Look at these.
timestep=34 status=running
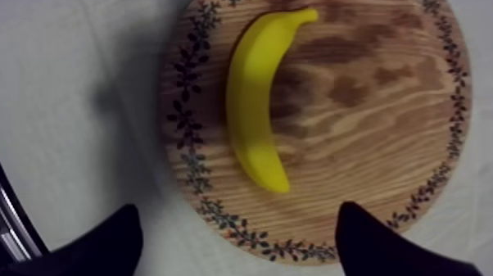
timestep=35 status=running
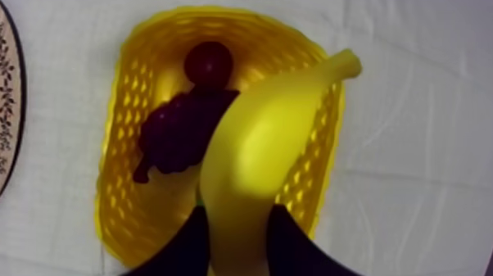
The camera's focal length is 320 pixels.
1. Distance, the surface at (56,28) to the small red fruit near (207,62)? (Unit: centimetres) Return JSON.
{"estimate_cm": 17.0}
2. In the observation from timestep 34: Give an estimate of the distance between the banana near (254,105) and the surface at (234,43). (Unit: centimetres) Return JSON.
{"estimate_cm": 5.1}
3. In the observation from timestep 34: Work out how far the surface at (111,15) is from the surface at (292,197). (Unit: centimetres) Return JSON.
{"estimate_cm": 21.1}
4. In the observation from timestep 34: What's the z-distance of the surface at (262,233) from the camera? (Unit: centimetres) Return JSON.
{"estimate_cm": 27.1}
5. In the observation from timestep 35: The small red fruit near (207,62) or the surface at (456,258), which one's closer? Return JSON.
{"estimate": "small red fruit near (207,62)"}
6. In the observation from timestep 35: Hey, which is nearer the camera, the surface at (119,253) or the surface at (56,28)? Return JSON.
{"estimate": "surface at (119,253)"}
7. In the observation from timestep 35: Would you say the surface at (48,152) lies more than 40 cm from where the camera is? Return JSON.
{"estimate": false}
